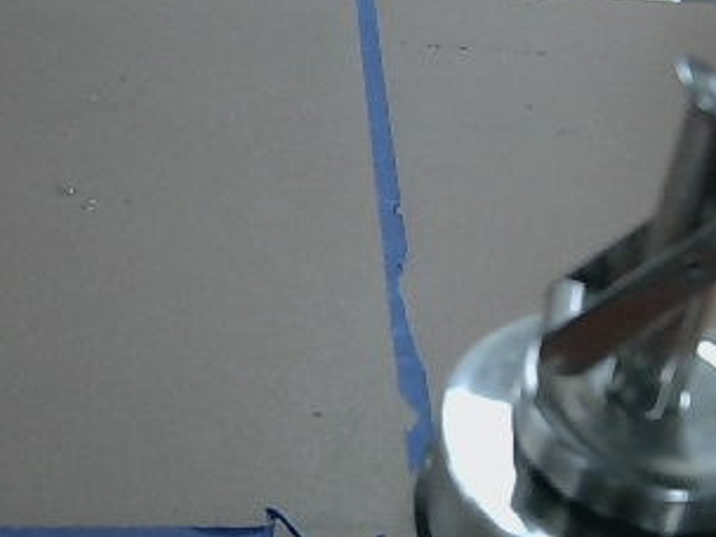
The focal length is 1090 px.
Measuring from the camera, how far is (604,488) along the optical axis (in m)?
0.119

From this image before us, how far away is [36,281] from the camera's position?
1.311 ft

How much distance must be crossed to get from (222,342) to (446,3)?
12.39 inches

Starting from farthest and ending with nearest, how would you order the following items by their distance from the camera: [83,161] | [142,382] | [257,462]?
[83,161] > [142,382] > [257,462]

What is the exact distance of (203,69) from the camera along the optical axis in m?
0.536

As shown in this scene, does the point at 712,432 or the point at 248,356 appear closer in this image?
the point at 712,432

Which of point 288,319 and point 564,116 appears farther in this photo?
point 564,116

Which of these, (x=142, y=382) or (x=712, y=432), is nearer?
(x=712, y=432)

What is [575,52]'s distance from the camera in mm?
591

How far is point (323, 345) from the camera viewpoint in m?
0.387

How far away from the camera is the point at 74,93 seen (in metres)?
0.508

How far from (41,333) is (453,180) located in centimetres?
19.3

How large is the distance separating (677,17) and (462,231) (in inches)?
10.81

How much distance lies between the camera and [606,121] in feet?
1.759

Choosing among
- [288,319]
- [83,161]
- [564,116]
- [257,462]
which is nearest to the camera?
[257,462]

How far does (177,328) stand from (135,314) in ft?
0.055

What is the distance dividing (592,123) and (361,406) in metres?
0.234

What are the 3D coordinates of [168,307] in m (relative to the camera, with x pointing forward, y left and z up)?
(0.395, 0.068, -0.014)

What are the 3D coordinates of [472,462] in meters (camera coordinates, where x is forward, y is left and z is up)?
(0.127, -0.014, -0.023)

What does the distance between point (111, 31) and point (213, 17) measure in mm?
55

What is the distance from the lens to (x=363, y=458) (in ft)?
1.133

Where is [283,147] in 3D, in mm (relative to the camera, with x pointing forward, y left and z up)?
(489, 33, 53)

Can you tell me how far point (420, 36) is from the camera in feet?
1.936
